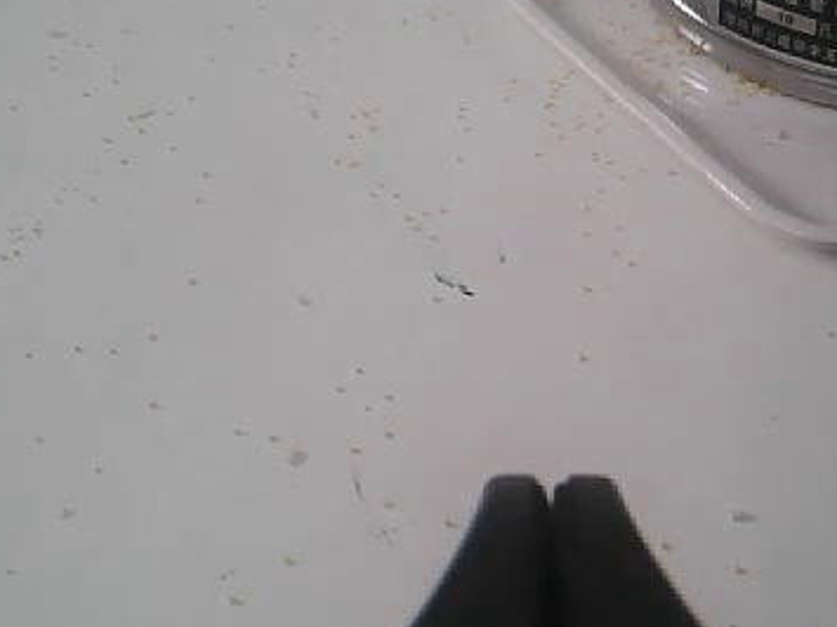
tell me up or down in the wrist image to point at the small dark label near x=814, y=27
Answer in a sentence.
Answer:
It's up.
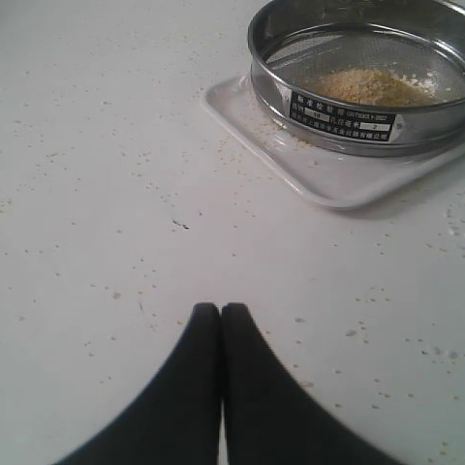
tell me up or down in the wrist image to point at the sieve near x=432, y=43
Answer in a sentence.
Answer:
It's up.
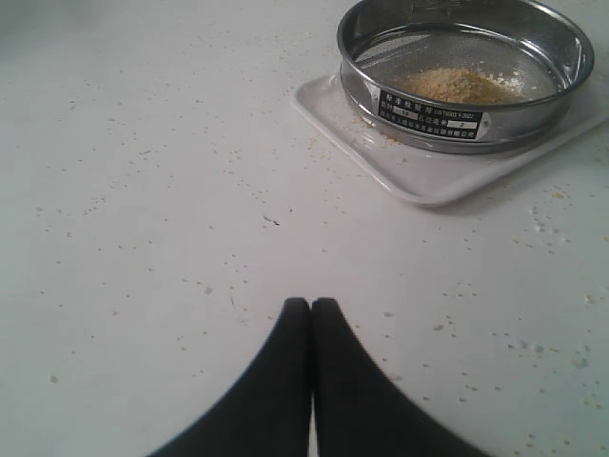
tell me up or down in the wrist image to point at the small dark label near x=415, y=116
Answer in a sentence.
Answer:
It's up.
